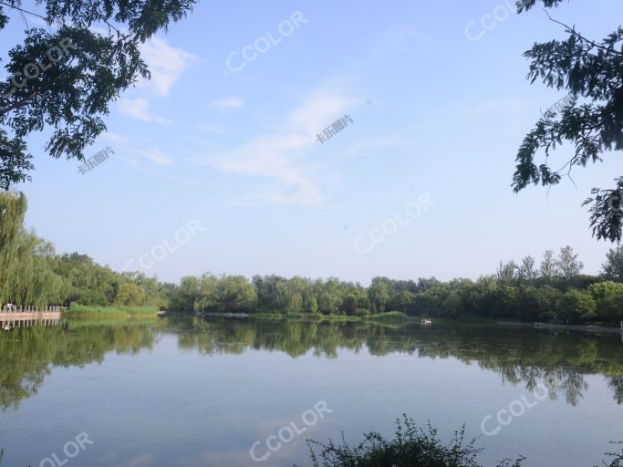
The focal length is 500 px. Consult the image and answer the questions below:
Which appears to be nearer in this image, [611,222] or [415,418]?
[611,222]

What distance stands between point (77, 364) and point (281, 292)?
41403 millimetres

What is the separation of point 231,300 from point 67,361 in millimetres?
44344

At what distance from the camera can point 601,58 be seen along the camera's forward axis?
429 centimetres

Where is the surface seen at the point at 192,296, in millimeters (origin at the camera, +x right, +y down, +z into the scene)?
(-13905, 7440, 58530)

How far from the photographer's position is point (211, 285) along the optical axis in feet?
193

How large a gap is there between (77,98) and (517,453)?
22.1ft

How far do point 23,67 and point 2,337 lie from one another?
1704cm

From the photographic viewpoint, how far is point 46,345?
678 inches

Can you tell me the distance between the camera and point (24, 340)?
59.4 ft

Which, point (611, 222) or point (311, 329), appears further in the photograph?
point (311, 329)

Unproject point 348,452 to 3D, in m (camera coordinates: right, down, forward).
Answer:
(0.33, 1.95, 4.47)

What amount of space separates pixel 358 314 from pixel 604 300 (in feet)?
91.6

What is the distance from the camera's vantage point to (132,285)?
47580 millimetres

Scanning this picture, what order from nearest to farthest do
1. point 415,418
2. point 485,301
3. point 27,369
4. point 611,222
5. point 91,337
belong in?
point 611,222, point 415,418, point 27,369, point 91,337, point 485,301

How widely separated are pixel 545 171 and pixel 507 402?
666cm

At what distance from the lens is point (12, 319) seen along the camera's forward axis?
30110 mm

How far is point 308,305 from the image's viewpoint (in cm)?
5462

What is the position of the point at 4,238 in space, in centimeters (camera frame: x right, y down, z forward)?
(-938, 16, 1516)

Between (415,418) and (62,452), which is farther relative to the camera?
(415,418)

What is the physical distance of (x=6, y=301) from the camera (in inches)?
1086

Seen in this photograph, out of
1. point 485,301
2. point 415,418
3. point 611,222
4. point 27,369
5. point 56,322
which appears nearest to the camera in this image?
point 611,222

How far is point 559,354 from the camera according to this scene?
17.9 meters
